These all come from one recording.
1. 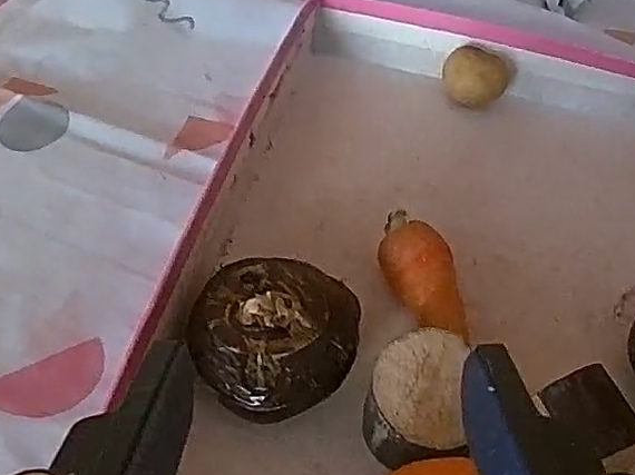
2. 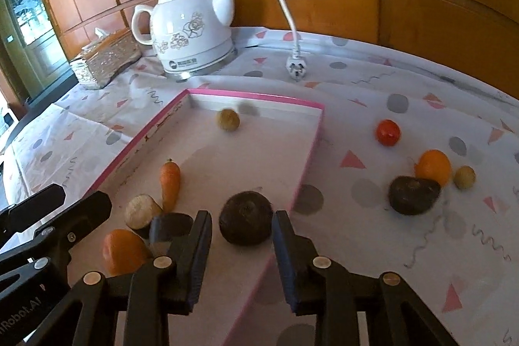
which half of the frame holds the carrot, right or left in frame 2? Left.
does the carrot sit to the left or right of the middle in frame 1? Right.
